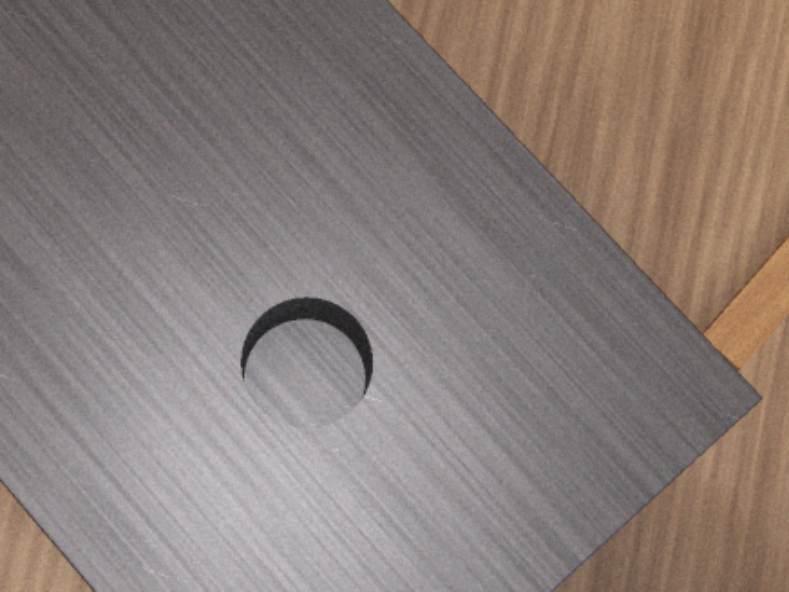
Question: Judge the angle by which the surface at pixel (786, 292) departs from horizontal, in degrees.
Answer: Roughly 0 deg.

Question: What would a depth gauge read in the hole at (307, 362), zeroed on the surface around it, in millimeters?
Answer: Roughly 26 millimetres.

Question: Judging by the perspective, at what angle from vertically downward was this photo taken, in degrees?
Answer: Roughly 13 deg.

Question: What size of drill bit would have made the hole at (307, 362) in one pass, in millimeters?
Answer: Roughly 30 millimetres.

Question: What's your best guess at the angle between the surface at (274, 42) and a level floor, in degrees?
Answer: Roughly 0 deg.

